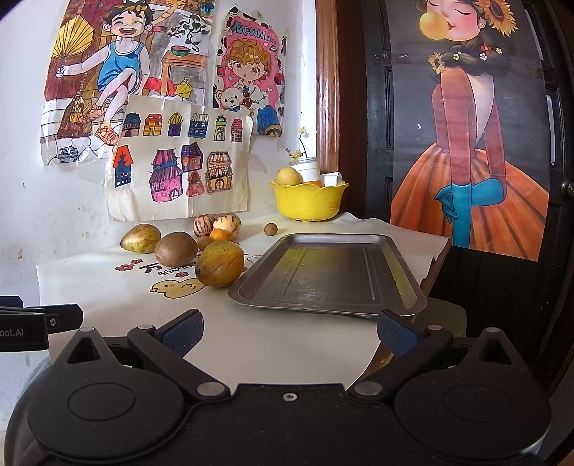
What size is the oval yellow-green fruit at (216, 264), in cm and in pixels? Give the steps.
Physical span ≈ 5.7 cm
Edges: (196, 264), (244, 264)
Span in the image = 244 − 196 = 48 px
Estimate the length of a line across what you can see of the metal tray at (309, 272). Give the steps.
Physical span ≈ 20.6 cm
Edges: (246, 272), (413, 276)
Span in the image = √((413 − 246)² + (276 − 272)²) = 167 px
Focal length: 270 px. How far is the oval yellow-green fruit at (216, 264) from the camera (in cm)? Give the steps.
Depth = focal length × physical span / span in the image = 270 × 5.7 / 48 = 32.1 cm
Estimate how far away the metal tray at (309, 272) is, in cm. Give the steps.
Depth = focal length × physical span / span in the image = 270 × 20.6 / 167 = 33.3 cm
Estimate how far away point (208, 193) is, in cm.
59.8
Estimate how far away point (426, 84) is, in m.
0.712
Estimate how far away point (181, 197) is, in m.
0.542
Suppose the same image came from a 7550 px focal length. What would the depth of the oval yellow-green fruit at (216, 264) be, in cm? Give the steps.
Depth = focal length × physical span / span in the image = 7550 × 5.7 / 48 = 896.6 cm
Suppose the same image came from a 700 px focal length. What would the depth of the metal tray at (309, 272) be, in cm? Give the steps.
Depth = focal length × physical span / span in the image = 700 × 20.6 / 167 = 86.3 cm
